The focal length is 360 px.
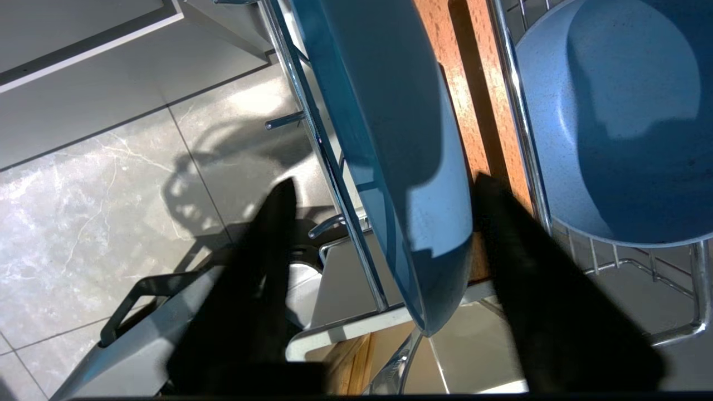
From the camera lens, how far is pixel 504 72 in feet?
0.536

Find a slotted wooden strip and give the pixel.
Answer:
[473,83]

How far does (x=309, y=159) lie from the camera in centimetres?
75.6

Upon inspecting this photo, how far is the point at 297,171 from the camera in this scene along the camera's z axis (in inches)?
30.09

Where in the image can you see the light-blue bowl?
(613,122)

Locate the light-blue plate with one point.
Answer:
[401, 140]

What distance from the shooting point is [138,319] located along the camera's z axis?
24.15 inches

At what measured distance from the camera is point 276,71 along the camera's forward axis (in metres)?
0.706

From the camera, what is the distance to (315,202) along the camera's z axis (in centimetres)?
77.7

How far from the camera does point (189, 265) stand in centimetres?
84.6
